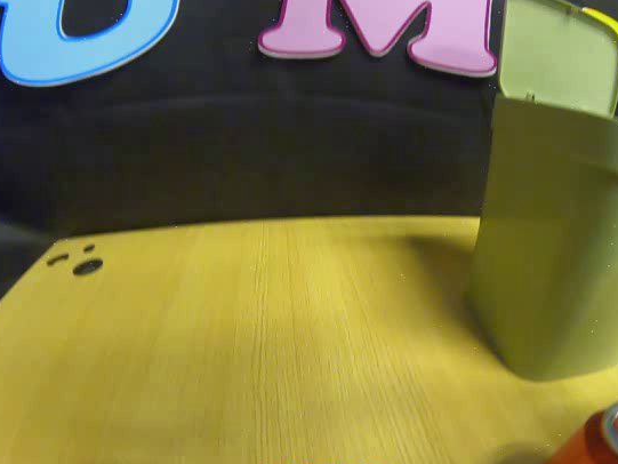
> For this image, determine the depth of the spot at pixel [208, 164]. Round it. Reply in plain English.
Seen from the camera, the spot at pixel [208, 164] lies at a depth of 54 centimeters.
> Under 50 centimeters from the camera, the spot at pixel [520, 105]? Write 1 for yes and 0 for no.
1
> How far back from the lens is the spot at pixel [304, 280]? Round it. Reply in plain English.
In camera coordinates, the spot at pixel [304, 280] has a depth of 47 centimeters.
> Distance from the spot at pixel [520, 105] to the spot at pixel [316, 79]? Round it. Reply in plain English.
The Euclidean distance from the spot at pixel [316, 79] to the spot at pixel [520, 105] measures 28 centimeters.
